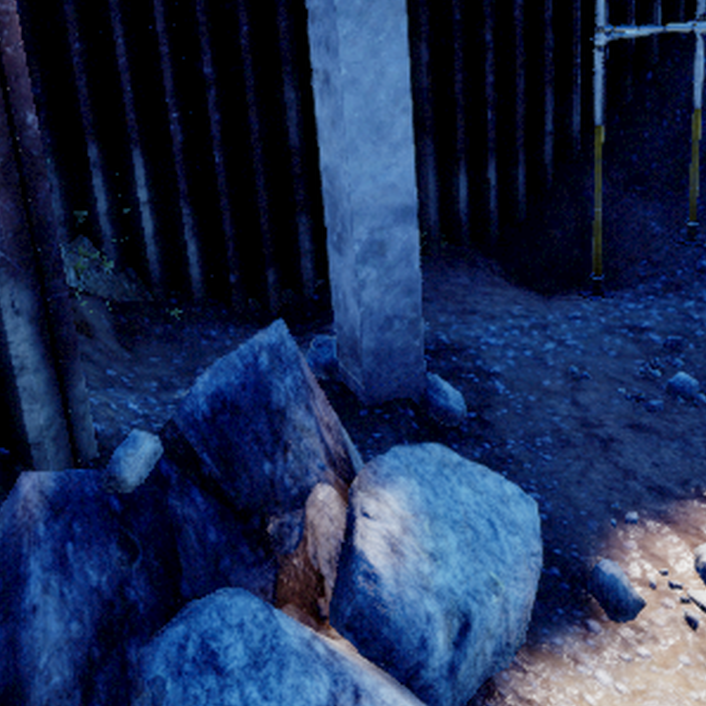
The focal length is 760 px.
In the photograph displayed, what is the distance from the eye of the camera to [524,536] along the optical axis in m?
4.80

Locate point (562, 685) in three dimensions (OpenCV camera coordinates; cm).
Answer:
(109, 170, 450)

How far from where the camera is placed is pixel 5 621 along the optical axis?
3586mm

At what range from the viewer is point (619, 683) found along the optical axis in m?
4.59

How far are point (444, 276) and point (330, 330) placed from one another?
2050 mm

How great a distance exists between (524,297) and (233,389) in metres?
6.34

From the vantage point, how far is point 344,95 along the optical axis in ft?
18.7

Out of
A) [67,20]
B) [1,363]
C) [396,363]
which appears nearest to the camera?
[1,363]

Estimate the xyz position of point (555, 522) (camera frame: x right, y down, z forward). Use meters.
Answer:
(1.42, 1.13, 5.81)

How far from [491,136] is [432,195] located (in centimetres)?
123

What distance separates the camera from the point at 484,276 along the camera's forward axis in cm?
1062

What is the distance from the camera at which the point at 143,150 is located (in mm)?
8735

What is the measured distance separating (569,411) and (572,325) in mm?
1843

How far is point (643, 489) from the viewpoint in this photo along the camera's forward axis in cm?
609

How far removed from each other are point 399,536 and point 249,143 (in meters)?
6.36

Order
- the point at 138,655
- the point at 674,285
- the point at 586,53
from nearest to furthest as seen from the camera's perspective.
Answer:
the point at 138,655, the point at 674,285, the point at 586,53

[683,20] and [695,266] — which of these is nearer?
[695,266]

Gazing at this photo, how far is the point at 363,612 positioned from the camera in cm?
393

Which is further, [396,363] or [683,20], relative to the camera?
[683,20]

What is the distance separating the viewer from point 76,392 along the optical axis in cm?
566

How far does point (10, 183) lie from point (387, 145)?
114 inches

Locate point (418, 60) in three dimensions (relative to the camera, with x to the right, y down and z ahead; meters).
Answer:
(0.88, -3.97, 9.76)

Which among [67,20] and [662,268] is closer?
[67,20]
